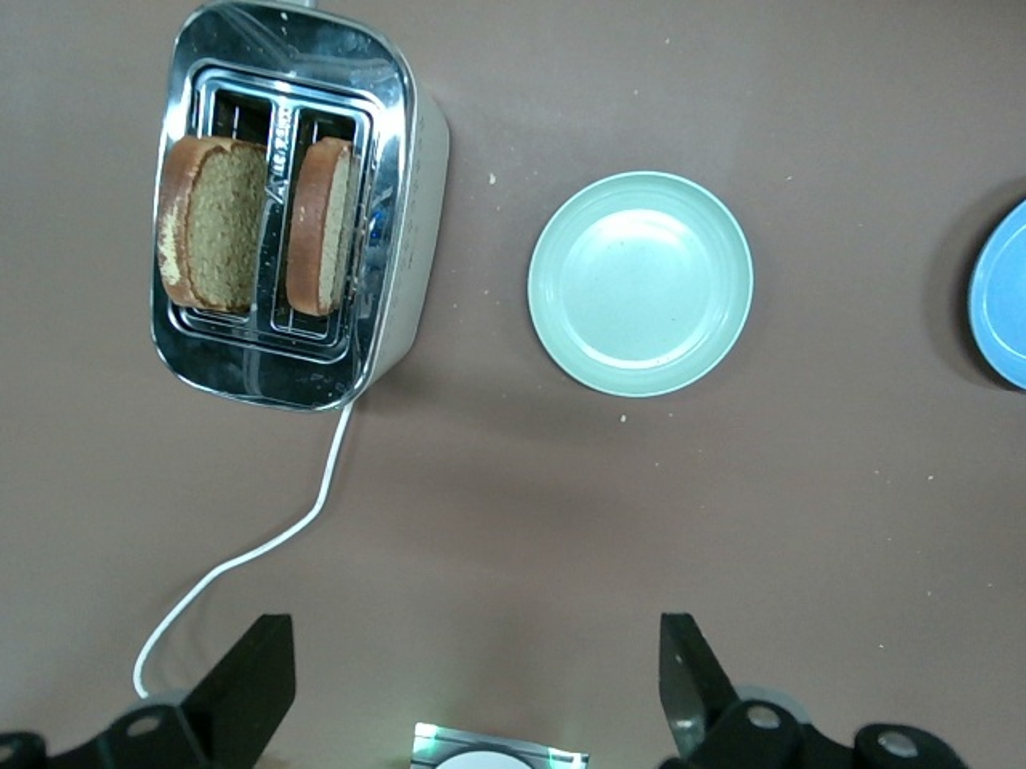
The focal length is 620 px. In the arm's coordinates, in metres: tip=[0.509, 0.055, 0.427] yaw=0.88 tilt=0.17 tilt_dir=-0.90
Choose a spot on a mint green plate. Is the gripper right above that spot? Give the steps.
Mint green plate: at (638, 281)
Spot straight below the gripper: (523, 338)
Error right in the picture ~ 0.107 m
Error up in the picture ~ 0.052 m
Picture right, in the arm's axes = (cos(yaw), sin(yaw)) = (cos(0.88), sin(0.88)) = (0.637, 0.771)
Picture up, in the arm's axes = (-sin(yaw), cos(yaw)) = (-0.771, 0.637)
Move = error right * picture right + error up * picture up = 0.107 * (0.637, 0.771) + 0.052 * (-0.771, 0.637) = (0.028, 0.116) m
New position = tip + move = (0.509, 0.055) + (0.028, 0.116) = (0.537, 0.171) m
Distance to move = sqrt(0.028**2 + 0.116**2) = 0.119 m
Lined up (within 0.02 m)? 0.119 >= 0.02, so no
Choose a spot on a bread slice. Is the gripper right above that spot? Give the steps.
Bread slice: at (215, 175)
Spot straight below the gripper: (523, 338)
Error right in the picture ~ -0.172 m
Error up in the picture ~ 0.136 m
Picture right, in the arm's axes = (cos(yaw), sin(yaw)) = (cos(0.88), sin(0.88)) = (0.637, 0.771)
Picture up, in the arm's axes = (-sin(yaw), cos(yaw)) = (-0.771, 0.637)
Move = error right * picture right + error up * picture up = -0.172 * (0.637, 0.771) + 0.136 * (-0.771, 0.637) = (-0.214, -0.046) m
New position = tip + move = (0.509, 0.055) + (-0.214, -0.046) = (0.295, 0.009) m
Distance to move = sqrt((-0.214)**2 + (-0.046)**2) = 0.219 m
Lined up (within 0.02 m)? 0.219 >= 0.02, so no
